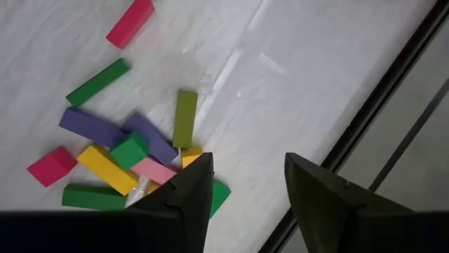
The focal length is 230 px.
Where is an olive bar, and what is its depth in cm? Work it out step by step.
Pixel: (186, 117)
Edge pixels: (175, 119), (194, 122)
Size in pixels = sqrt((194 - 175)**2 + (122 - 119)**2) = 19 px
True size ~ 2.4 cm
Depth = focal length * true size / size in pixels = 230 * 2.4 / 19 = 29.1 cm
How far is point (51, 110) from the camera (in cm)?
26.8
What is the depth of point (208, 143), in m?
0.323
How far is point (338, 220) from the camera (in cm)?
6.4
